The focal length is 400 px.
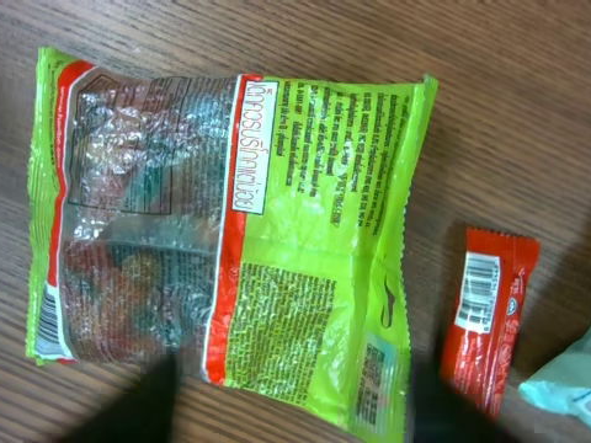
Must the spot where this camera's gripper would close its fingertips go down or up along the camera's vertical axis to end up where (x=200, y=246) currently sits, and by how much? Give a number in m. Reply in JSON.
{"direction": "up", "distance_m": 0.025}

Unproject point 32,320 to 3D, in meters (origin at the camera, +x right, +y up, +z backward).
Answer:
(-0.115, -0.044, -0.174)

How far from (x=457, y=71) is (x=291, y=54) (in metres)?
0.070

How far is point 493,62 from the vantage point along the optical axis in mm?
164

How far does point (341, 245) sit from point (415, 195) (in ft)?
0.161

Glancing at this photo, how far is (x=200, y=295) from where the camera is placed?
0.522 feet

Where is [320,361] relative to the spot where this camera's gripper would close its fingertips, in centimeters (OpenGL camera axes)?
(1.1, -2.1, -6.5)

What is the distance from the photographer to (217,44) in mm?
170

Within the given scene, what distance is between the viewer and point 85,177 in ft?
0.495

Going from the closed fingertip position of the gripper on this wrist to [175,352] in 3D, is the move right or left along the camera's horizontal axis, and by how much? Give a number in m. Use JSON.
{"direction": "left", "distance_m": 0.049}

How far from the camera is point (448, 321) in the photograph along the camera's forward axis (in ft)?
0.599

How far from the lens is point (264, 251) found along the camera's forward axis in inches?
6.00

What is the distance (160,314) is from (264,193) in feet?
0.220

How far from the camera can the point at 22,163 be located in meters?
0.184

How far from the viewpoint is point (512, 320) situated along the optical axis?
0.173m

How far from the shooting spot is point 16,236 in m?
0.190

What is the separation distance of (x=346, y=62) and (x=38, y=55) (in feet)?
0.447

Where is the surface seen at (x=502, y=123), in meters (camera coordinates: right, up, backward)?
(0.088, 0.041, -0.168)

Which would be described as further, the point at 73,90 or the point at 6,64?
the point at 6,64

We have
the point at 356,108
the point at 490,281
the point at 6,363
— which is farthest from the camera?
the point at 6,363

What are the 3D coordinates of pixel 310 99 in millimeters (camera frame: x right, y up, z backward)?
(6, 44, -142)

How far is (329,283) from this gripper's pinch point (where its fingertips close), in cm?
5.9

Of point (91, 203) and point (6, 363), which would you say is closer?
point (91, 203)

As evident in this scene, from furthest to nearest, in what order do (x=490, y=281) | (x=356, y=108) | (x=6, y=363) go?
(x=6, y=363), (x=490, y=281), (x=356, y=108)

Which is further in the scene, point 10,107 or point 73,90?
point 10,107

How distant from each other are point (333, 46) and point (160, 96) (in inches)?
2.91

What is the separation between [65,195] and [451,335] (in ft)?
0.556
